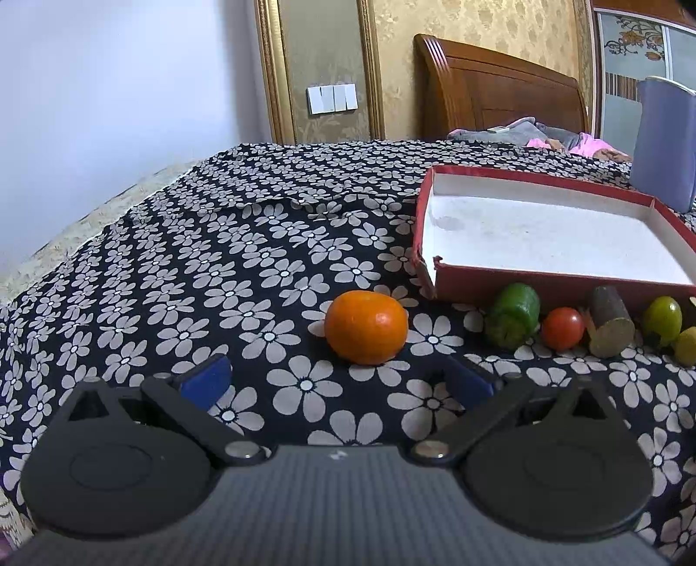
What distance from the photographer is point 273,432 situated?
0.13 m

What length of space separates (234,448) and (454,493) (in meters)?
0.05

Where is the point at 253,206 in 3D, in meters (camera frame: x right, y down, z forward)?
(-0.095, -0.082, 0.356)

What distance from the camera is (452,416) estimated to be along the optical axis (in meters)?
0.13

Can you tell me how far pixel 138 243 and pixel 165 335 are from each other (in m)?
0.21

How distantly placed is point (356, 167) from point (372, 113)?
0.68m

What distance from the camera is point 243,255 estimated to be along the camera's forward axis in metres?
0.28

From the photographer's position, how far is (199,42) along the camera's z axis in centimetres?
71.6

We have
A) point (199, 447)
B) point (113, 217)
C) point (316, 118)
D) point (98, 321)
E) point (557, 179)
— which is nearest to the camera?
point (199, 447)

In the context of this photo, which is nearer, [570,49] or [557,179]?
[557,179]

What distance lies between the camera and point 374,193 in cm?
37.7

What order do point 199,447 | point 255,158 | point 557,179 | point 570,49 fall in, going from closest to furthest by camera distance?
point 199,447
point 557,179
point 255,158
point 570,49

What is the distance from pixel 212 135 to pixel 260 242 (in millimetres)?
770

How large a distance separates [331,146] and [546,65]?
77.42 inches

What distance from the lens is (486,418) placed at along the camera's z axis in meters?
0.07

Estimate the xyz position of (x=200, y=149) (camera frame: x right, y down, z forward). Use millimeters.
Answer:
(-417, -392, 875)

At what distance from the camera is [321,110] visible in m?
0.93

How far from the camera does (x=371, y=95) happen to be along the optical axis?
990mm

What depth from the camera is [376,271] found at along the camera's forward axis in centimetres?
24.4

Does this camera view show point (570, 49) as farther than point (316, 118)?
Yes

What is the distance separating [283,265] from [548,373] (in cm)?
20.7

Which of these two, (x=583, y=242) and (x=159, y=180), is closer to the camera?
(x=583, y=242)

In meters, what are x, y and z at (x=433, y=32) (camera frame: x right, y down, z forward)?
(0.398, -1.020, 1.023)
